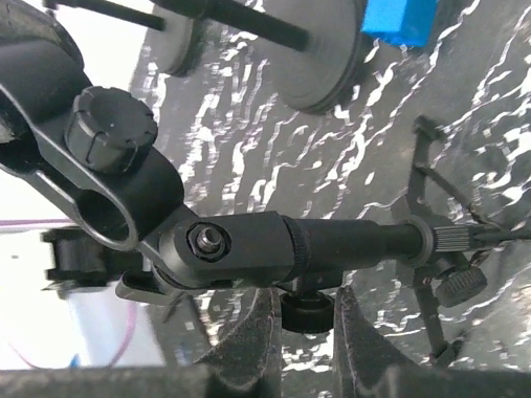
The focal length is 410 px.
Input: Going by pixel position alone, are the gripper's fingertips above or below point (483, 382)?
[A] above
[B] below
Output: [A]
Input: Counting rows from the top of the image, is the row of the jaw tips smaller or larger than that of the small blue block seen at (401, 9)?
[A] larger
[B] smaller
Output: [A]
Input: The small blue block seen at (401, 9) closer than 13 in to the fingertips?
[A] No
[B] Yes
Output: [B]
